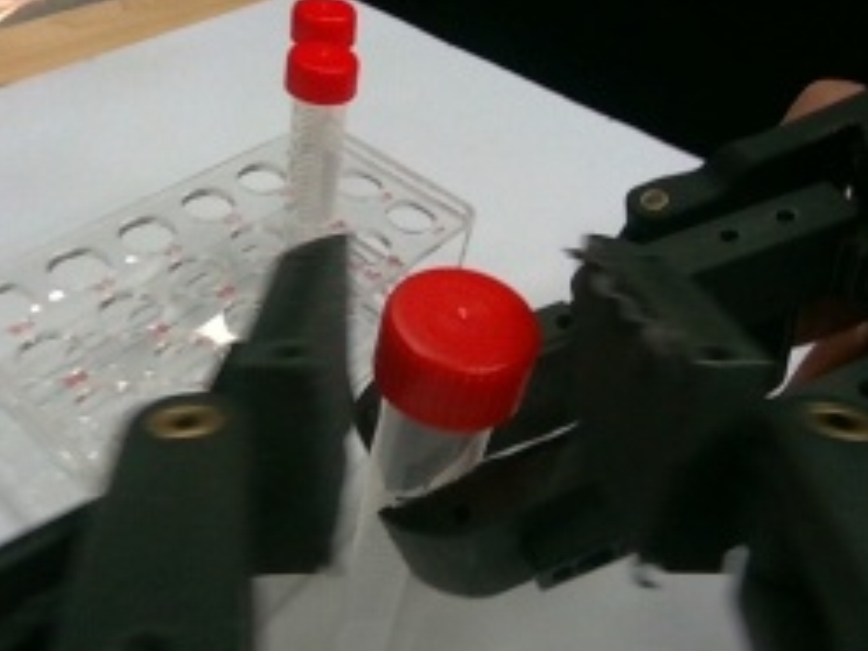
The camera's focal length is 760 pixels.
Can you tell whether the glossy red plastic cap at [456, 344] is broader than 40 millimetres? no
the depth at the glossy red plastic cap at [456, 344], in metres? 0.096 metres
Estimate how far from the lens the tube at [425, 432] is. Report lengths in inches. 4.0 inches
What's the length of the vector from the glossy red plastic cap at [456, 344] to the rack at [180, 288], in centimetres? 14.4 centimetres
